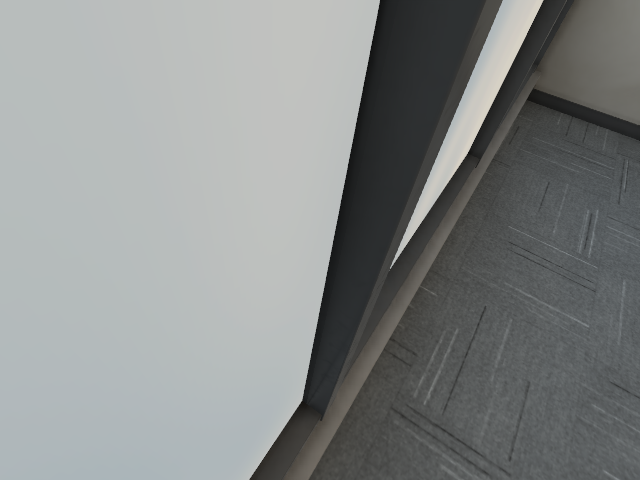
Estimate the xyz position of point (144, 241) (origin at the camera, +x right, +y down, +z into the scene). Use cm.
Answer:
(-7.2, 0.1, 14.9)

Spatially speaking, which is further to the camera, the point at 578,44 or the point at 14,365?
the point at 578,44

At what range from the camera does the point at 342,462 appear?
0.970 metres

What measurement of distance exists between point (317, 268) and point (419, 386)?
89.8 cm

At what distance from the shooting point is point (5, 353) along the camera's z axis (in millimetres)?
119

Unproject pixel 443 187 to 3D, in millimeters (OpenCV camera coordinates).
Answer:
(458, -195, 1336)

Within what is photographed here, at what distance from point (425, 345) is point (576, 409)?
486mm

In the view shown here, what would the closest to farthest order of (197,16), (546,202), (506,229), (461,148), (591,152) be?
(197,16)
(461,148)
(506,229)
(546,202)
(591,152)

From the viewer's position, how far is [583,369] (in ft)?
3.976

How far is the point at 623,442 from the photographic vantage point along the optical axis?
3.521ft

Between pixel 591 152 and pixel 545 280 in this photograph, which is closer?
pixel 545 280

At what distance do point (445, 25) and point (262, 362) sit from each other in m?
0.343

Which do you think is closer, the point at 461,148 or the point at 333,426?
the point at 333,426

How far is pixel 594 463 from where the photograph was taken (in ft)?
3.374

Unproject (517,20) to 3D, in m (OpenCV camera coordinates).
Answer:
(0.449, -0.499, 0.819)

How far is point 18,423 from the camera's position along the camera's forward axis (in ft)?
0.454

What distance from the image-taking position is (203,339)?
0.240 meters

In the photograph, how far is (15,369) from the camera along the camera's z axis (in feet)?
0.411

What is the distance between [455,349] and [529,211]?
88.5 centimetres

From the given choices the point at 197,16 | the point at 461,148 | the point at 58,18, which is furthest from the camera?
the point at 461,148

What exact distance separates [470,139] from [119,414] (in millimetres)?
1385

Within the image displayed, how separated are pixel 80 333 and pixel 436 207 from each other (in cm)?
128.8

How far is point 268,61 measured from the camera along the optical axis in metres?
0.160
